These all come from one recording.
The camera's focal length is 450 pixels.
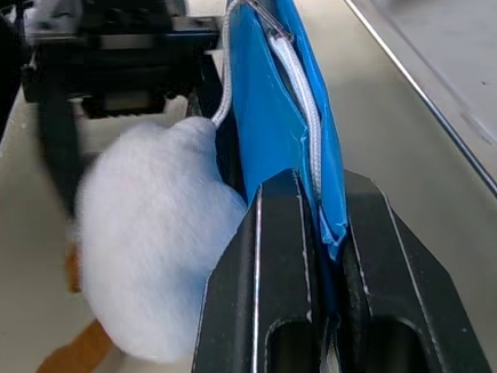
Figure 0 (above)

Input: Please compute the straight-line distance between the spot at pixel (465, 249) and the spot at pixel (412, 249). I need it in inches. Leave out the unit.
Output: 3.9
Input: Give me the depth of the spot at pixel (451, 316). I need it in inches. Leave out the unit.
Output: 2.4
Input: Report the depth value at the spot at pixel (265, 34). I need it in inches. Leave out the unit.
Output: 4.5
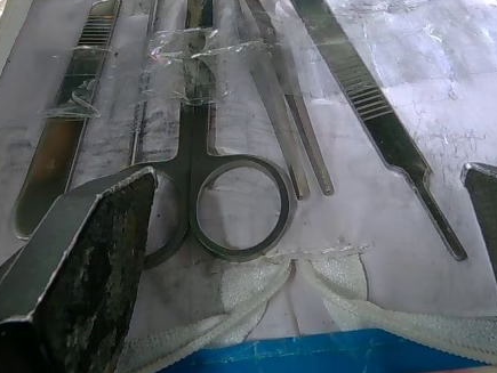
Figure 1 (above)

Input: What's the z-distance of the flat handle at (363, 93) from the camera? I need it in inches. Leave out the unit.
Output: 4.6
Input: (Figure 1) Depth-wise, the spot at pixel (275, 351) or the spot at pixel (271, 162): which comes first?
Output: spot at pixel (275, 351)
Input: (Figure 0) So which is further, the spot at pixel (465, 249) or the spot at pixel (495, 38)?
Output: spot at pixel (495, 38)
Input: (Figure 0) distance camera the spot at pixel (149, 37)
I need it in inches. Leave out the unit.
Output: 6.7
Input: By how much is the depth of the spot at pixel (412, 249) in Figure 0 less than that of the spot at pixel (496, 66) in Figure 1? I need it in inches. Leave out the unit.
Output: 2.0
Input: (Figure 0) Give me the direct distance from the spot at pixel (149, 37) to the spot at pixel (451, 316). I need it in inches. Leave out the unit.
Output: 5.8
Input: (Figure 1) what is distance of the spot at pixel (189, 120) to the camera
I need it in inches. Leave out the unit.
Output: 4.6
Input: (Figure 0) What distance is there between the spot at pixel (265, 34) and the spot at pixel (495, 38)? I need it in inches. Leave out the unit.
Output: 6.9
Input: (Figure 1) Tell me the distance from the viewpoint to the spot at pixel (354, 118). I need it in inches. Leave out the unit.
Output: 4.5
